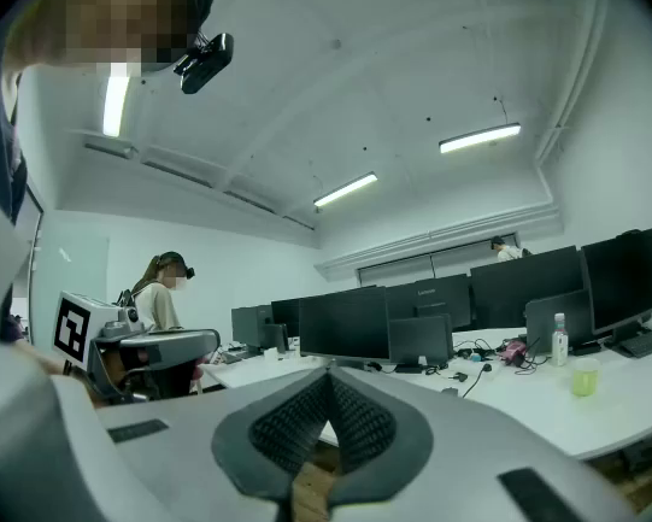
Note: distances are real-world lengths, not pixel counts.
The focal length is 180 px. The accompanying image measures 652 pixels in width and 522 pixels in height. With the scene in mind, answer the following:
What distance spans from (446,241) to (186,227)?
4444 mm

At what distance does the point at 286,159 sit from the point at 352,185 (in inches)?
46.75

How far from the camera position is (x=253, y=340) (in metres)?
1.321

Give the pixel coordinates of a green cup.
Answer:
(585, 379)

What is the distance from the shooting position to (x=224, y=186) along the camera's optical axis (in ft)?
9.583

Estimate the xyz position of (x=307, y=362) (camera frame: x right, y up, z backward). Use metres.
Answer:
(-0.128, -0.693, -1.136)

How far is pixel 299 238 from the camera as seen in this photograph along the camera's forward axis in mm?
4297

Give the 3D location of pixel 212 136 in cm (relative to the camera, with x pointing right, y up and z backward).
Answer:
(-157.9, 174.9, -206.7)

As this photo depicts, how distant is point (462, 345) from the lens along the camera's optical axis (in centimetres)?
86.2

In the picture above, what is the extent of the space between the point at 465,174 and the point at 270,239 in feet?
13.382

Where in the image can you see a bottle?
[559, 339]

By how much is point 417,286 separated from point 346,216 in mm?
3594

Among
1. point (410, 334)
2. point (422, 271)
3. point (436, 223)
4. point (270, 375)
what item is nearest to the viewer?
point (410, 334)

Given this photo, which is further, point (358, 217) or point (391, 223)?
point (358, 217)

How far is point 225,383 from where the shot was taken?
832mm

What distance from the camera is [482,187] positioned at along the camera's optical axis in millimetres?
2624

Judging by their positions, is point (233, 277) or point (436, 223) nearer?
point (233, 277)

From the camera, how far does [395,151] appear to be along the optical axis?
2.688 m

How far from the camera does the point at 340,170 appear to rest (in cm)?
322.0
